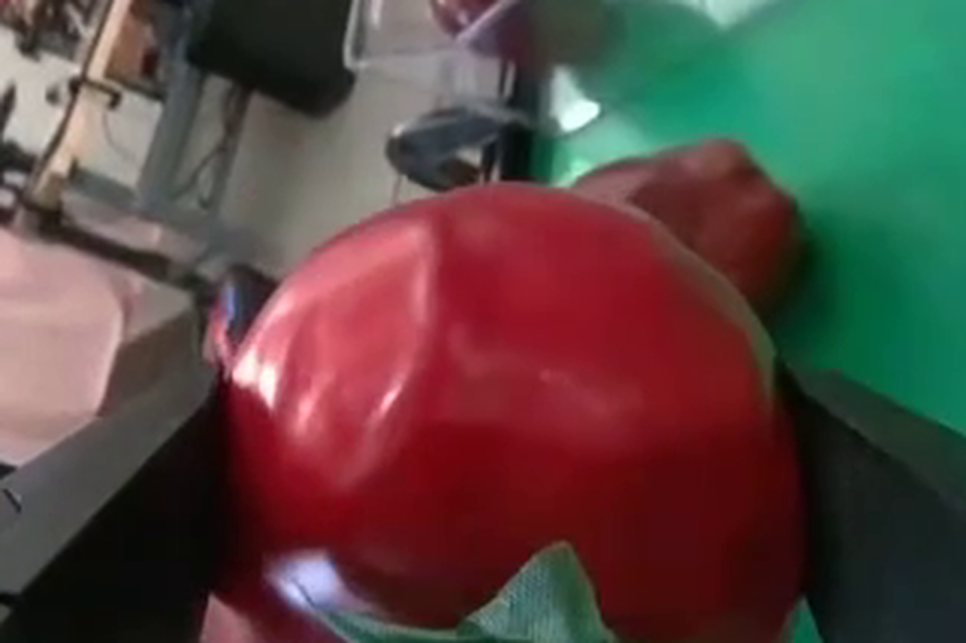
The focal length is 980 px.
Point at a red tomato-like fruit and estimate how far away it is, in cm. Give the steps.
Position in the image: (505, 403)
Edge pixels: (235, 540), (777, 405)
Apparent span = sqrt((777 - 235)^2 + (540 - 405)^2) = 559 px
Actual span ≈ 5.3 cm
Distance from the camera = focal length * actual span / apparent span = 980 * 5.3 / 559 = 9.3 cm
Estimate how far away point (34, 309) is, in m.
3.887
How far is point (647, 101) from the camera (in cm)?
41.5
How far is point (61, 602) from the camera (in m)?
0.064
